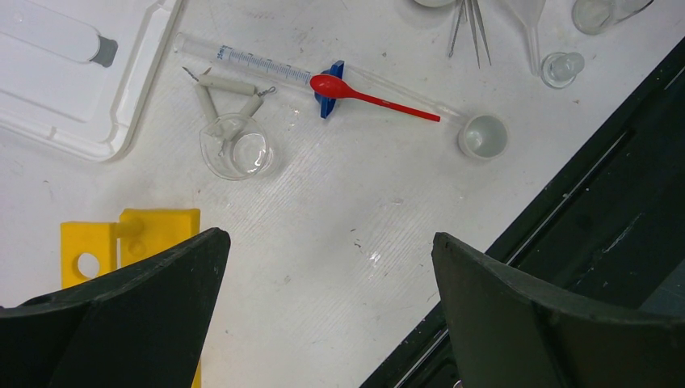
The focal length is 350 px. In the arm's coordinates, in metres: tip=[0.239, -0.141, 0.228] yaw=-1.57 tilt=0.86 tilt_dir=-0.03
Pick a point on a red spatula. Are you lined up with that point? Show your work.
Red spatula: pixel (326, 84)
Spot straight below the gripper: (330, 208)
Offset right in the image ≈ -0.003 m
Offset up in the image ≈ 0.112 m
Image right, in the arm's axes = (cos(yaw), sin(yaw)) = (cos(-1.57), sin(-1.57)) = (0.001, -1.000)
Image up, in the arm's axes = (-sin(yaw), cos(yaw)) = (1.000, 0.001)
Move = offset right · image right + offset up · image up = -0.003 · (0.001, -1.000) + 0.112 · (1.000, 0.001) = (0.112, 0.003) m
Goal = tip + move = (0.239, -0.141) + (0.112, 0.003) = (0.351, -0.138) m
Length of the move = √(0.112² + 0.003²) = 0.112 m
Lined up (within 0.02 m)? 0.112 ≥ 0.02, so no
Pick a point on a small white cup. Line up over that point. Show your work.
Small white cup: pixel (484, 135)
Spot straight below the gripper: (330, 208)
Offset right in the image ≈ 0.160 m
Offset up in the image ≈ 0.077 m
Image right, in the arm's axes = (cos(yaw), sin(yaw)) = (cos(-1.57), sin(-1.57)) = (0.001, -1.000)
Image up, in the arm's axes = (-sin(yaw), cos(yaw)) = (1.000, 0.001)
Move = offset right · image right + offset up · image up = 0.160 · (0.001, -1.000) + 0.077 · (1.000, 0.001) = (0.077, -0.160) m
Goal = tip + move = (0.239, -0.141) + (0.077, -0.160) = (0.316, -0.301) m
Length of the move = √(0.077² + (-0.160)²) = 0.178 m
Lined up already (within 0.02 m)? 0.178 ≥ 0.02, so no
